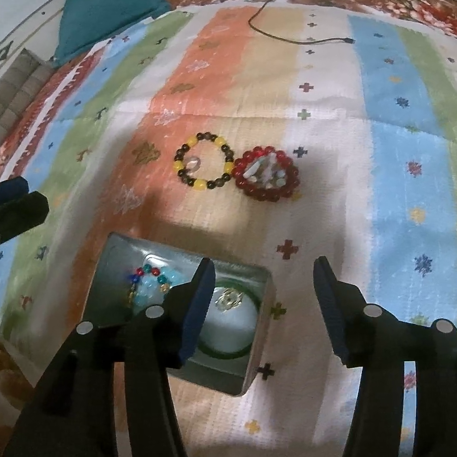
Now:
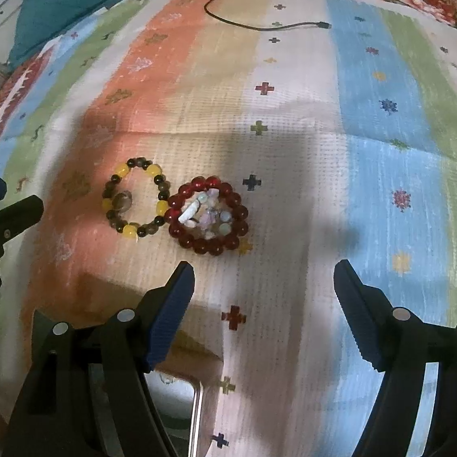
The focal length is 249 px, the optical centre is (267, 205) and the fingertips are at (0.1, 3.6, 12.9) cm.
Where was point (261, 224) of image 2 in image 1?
[308, 180]
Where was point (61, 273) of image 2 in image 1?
[127, 220]
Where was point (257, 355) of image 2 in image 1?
[306, 280]
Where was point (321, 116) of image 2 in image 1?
[350, 107]
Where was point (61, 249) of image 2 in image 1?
[130, 201]
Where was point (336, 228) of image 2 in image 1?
[365, 185]
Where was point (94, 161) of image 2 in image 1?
[164, 134]
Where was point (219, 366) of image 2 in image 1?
[273, 293]
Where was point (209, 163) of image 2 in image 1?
[266, 138]
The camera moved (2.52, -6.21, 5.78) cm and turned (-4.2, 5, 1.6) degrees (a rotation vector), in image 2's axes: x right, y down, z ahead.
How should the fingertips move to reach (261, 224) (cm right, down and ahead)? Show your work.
In image 1: (308, 180)
Lens distortion: small
Without the rotation = (308, 180) rotated by (4.2, -5, -1.6) degrees = (285, 161)
Parallax in y = 161 - 224 = -63 px
Pixels from centre = 161 - 205 = -44 px
Depth = (focal length * move down - pixels from centre * move ahead) / parallax = (249 * (-6.21) - (-44) * 5.78) / (-63) = (-1546.29 - (-254.32)) / (-63) = -1291.97 / (-63) = 20.5 cm
Right of the camera = (x - centre x) * depth / focal length = (261 - 267) * 20.5 / 249 = -0.5 cm
Down from the camera = (y - centre y) * depth / focal length = (224 - 205) * 20.5 / 249 = 1.6 cm
Offset = (right, down, depth) - fingertips = (-0.5, 1.6, 20.5) - (0.1, 3.6, 12.9) = (-0.6, -2.0, 7.6) cm
Between the fingers? no
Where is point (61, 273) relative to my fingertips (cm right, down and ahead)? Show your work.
In image 1: (127, 220)
Lens distortion: too large to triangulate
Estimated depth: about 17.5 cm
Right of the camera: about -20.4 cm
Down from the camera: about 6.7 cm
Offset = (right, down, depth) - fingertips = (-20.4, 6.7, 17.5) - (0.1, 3.6, 12.9) = (-20.5, 3.1, 4.6) cm
Between the fingers? no
